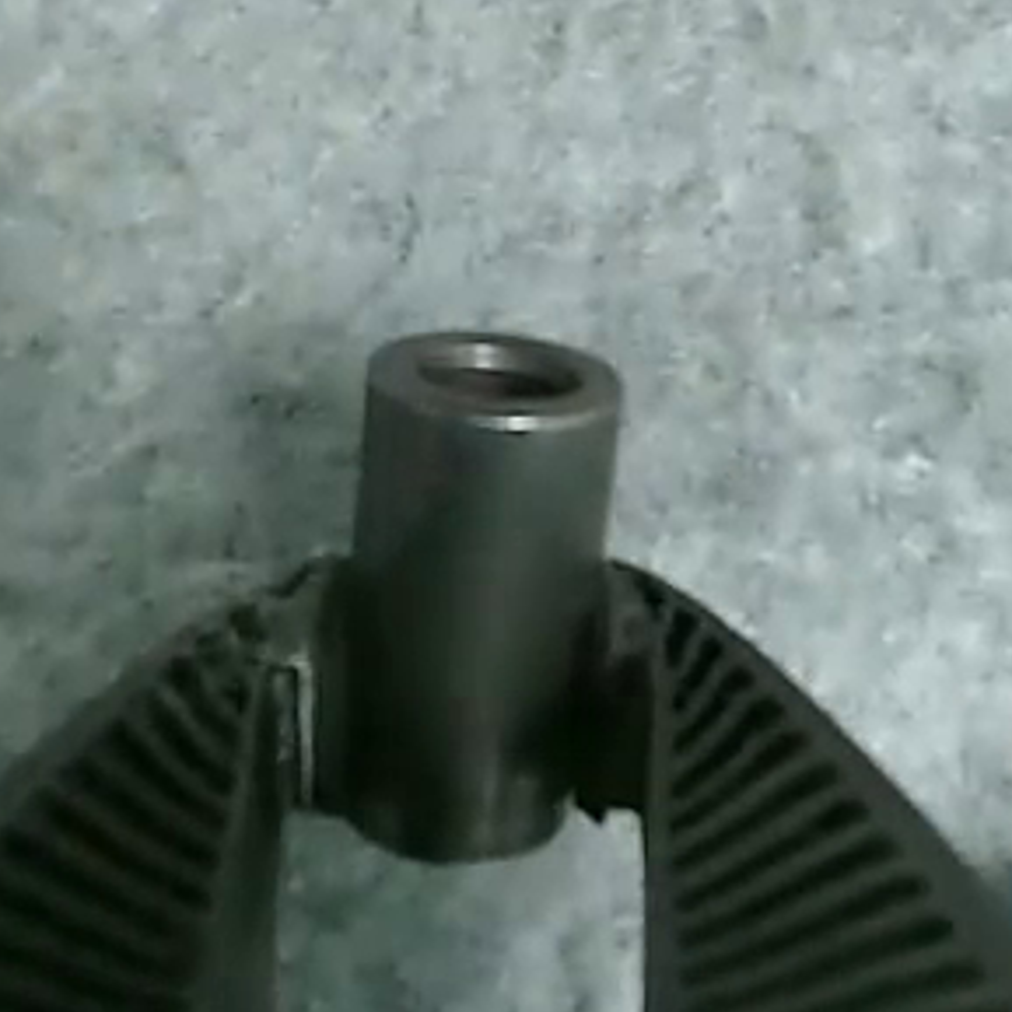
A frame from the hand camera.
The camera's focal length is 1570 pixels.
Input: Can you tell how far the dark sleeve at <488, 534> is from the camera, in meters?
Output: Depth: 0.109m.
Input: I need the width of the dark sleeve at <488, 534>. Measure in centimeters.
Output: Approximately 1.8cm.
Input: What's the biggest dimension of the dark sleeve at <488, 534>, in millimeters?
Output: 39mm, roughly.
